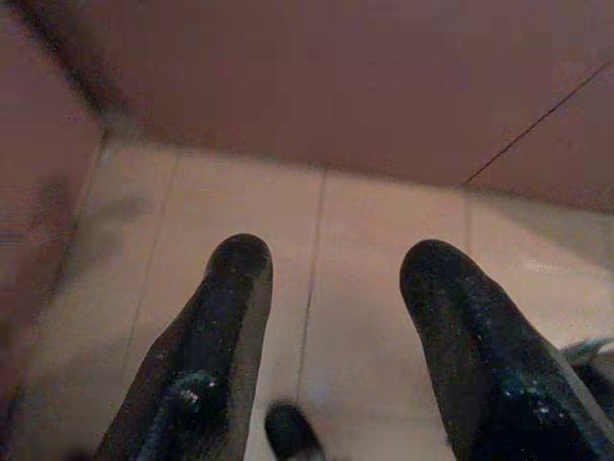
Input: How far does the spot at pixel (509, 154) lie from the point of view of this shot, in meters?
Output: About 0.631 m.
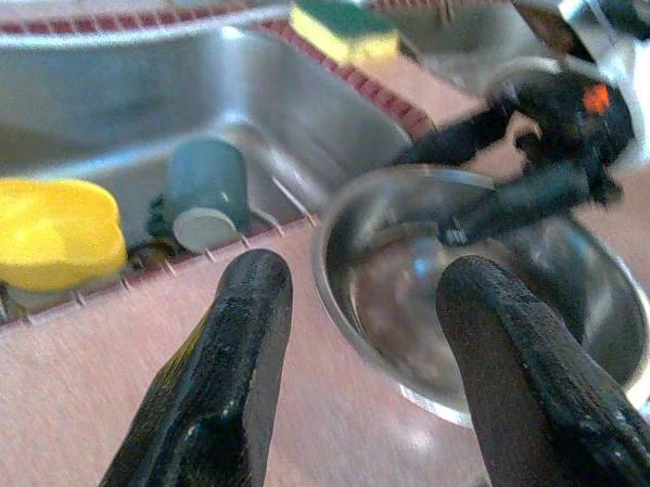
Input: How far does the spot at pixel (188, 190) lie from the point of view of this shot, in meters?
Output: About 0.399 m.
